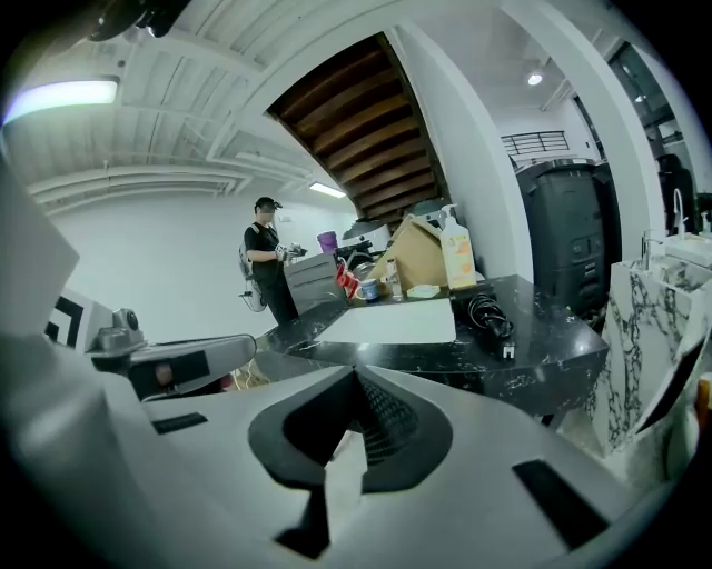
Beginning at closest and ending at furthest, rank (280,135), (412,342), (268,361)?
(412,342)
(268,361)
(280,135)

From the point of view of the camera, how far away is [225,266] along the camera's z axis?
1934mm

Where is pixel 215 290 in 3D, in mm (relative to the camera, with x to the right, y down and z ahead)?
(-1796, 100, 1783)

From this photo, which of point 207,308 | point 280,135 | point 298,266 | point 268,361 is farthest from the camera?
point 207,308

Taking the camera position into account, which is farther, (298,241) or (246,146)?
(298,241)

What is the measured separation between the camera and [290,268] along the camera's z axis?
1.228m

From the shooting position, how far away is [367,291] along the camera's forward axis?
737 millimetres

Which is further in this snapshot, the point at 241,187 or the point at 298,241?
the point at 298,241

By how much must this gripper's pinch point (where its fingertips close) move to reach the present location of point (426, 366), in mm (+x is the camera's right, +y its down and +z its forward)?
(136, 99, 167)

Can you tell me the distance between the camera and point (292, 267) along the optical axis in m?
1.220

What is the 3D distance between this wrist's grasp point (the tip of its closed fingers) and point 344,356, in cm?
30.9

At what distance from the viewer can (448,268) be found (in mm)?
555

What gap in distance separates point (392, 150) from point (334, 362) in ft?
7.528

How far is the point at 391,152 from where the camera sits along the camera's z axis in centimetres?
172.3

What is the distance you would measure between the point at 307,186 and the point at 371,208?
145.8cm

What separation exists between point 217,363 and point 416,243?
68.7 centimetres

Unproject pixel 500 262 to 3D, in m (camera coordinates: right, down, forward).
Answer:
(0.958, -0.133, 0.908)

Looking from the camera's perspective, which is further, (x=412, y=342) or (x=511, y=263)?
(x=511, y=263)

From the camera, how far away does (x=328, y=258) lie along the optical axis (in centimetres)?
105.7

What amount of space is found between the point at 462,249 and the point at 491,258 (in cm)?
88.8

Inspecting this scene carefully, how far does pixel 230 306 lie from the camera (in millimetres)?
1917

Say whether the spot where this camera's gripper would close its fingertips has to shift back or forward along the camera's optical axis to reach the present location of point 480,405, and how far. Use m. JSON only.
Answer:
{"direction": "back", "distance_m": 0.056}

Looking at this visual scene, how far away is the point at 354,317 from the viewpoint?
64.4 centimetres

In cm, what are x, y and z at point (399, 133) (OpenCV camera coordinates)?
(48.6, -163.7, 145.1)

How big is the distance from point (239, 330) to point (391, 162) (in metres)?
2.940

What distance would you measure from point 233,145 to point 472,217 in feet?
8.899

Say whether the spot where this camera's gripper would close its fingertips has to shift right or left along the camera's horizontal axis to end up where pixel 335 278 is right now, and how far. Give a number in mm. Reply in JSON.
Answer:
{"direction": "left", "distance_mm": 123}
